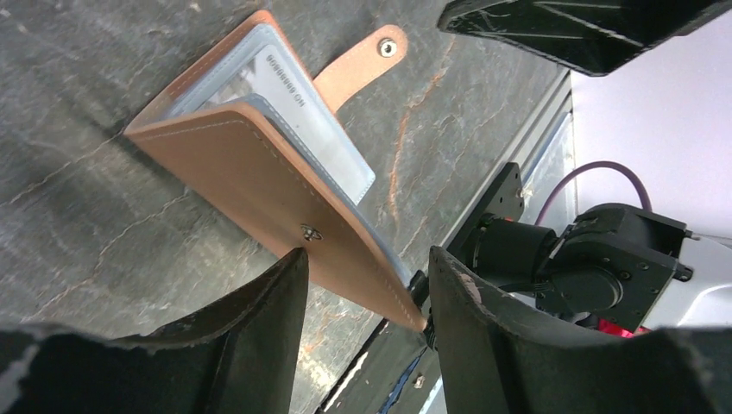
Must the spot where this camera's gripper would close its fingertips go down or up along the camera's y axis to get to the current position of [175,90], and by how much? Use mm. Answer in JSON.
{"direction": "up", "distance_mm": 65}

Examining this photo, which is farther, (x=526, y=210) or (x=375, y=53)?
(x=526, y=210)

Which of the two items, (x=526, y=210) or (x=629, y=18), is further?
(x=526, y=210)

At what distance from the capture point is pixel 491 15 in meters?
0.150

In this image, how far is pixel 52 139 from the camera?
0.120m

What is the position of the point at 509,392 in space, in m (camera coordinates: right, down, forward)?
(0.023, 0.031, 0.063)

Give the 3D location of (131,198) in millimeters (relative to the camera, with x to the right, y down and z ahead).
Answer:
(-91, -4, 140)

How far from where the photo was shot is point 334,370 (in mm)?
241

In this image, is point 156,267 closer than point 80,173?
No

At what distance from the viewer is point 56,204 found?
0.123 m

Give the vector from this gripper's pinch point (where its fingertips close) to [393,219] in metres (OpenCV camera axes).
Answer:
(0.017, -0.011, 0.112)

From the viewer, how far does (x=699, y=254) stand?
250 mm

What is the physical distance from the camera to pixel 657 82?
45.0cm

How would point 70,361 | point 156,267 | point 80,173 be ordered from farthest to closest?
1. point 156,267
2. point 80,173
3. point 70,361

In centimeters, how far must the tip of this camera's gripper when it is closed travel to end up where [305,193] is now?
4.8

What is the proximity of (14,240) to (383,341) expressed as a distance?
0.218 m

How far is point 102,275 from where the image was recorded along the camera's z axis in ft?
0.447

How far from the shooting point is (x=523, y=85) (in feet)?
1.286

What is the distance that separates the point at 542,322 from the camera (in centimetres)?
7.6

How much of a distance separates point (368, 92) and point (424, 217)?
11.1cm

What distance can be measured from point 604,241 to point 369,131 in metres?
0.177

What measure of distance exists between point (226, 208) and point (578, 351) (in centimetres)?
14.2

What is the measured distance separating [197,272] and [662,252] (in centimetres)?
28.9

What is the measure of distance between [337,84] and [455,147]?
0.456 ft

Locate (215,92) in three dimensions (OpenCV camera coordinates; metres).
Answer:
(-0.062, -0.046, 0.148)

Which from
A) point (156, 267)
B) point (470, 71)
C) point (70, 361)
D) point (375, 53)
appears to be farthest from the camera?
point (470, 71)

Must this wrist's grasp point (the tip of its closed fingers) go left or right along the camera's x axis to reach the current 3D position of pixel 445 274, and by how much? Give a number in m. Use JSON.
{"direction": "right", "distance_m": 0.024}
